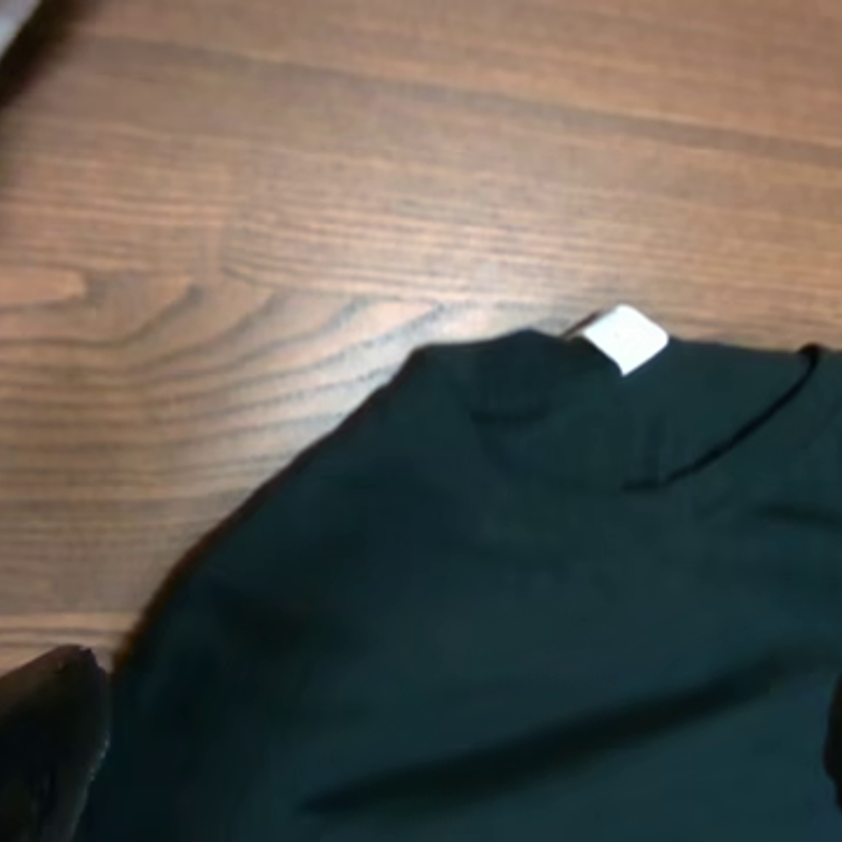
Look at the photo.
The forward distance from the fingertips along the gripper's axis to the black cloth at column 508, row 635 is 6.7 inches.
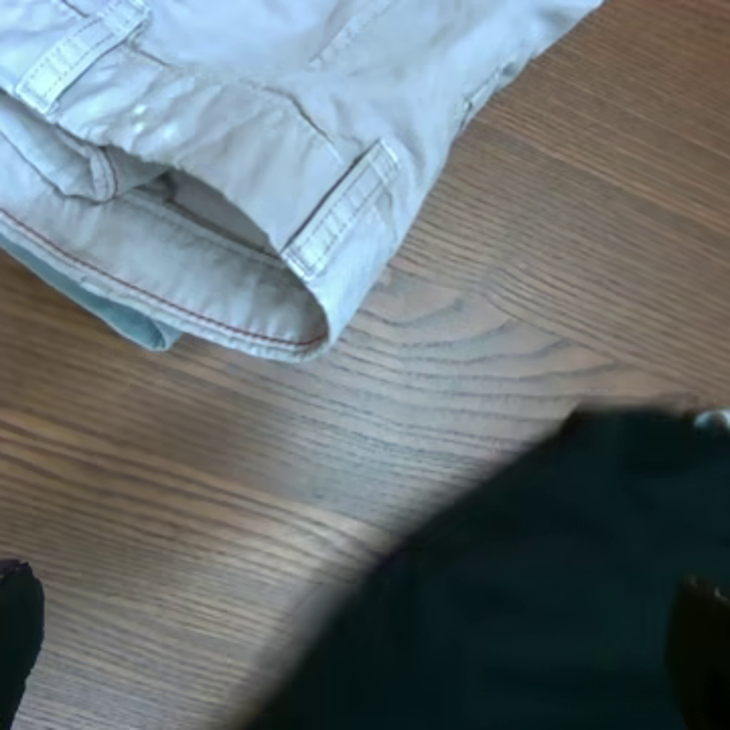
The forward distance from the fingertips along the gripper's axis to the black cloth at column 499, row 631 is 6.7 inches.
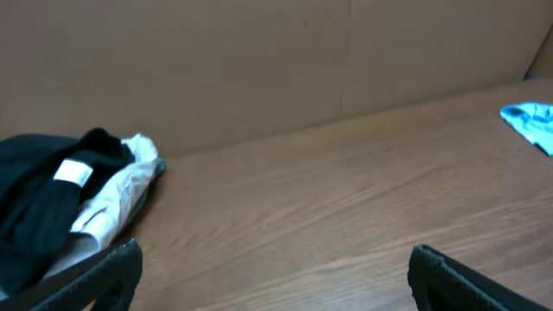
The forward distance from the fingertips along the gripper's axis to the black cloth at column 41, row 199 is 7.2 inches.
